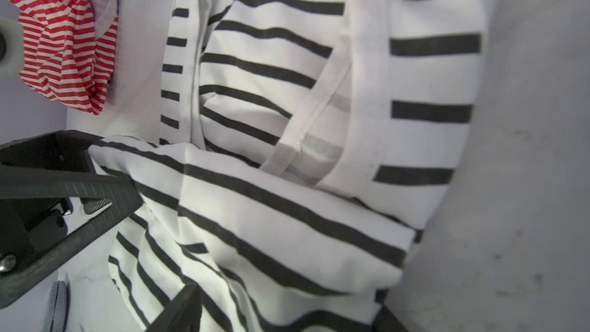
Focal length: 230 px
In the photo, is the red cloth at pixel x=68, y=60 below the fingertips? no
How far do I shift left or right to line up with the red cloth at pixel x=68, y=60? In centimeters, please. 23.3 centimeters left
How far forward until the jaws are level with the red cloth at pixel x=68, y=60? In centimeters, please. 21.7 centimeters
